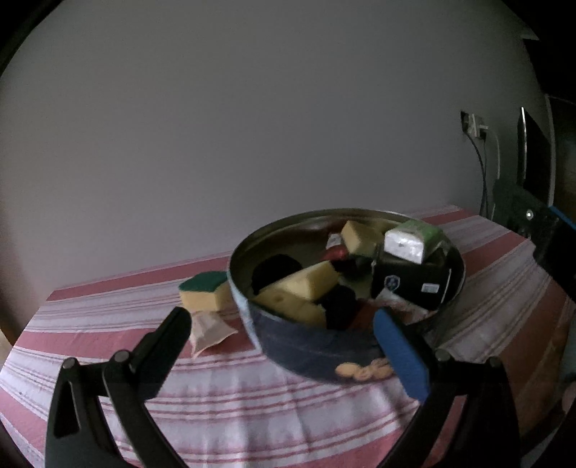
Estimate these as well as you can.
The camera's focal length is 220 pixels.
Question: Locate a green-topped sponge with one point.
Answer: (203, 293)

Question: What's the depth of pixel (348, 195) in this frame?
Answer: 16.7 inches

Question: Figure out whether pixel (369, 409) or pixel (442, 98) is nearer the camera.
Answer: pixel (369, 409)

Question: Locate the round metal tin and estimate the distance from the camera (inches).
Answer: (310, 346), 5.1 inches

